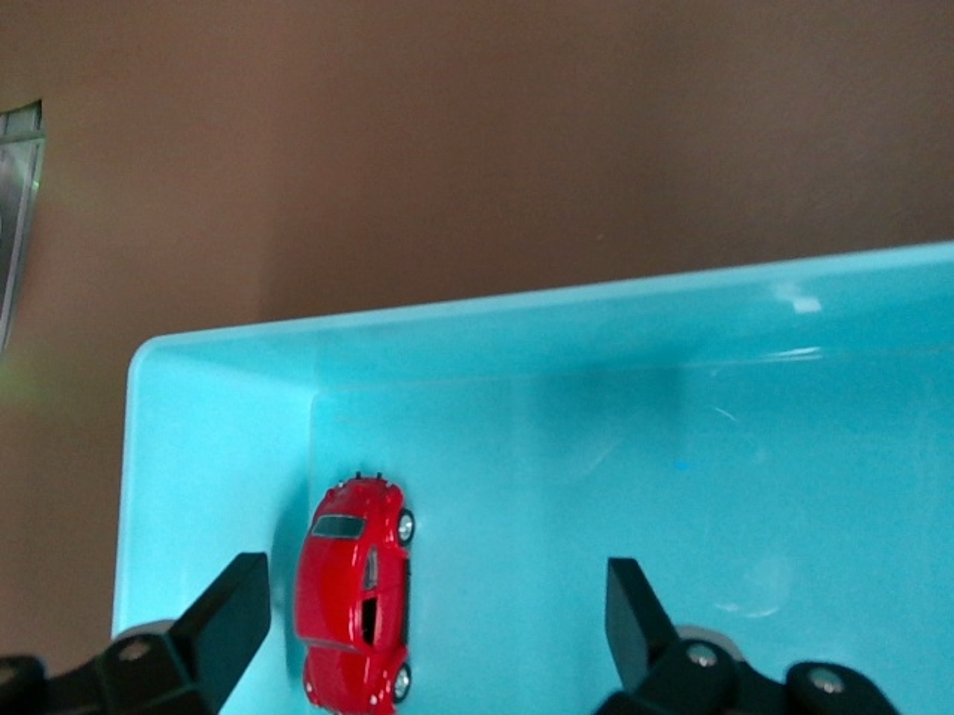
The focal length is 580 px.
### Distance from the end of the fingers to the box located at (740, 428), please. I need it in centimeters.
15 centimeters

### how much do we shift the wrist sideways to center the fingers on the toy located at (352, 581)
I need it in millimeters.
Left 46 millimeters

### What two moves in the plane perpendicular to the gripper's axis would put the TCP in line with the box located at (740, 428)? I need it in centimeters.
Right 12 centimeters / up 2 centimeters

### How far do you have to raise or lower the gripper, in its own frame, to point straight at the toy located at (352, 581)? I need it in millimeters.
Down 50 millimeters

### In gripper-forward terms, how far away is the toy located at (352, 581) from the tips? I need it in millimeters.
88 millimeters

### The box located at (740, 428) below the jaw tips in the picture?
No

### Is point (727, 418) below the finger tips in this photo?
No

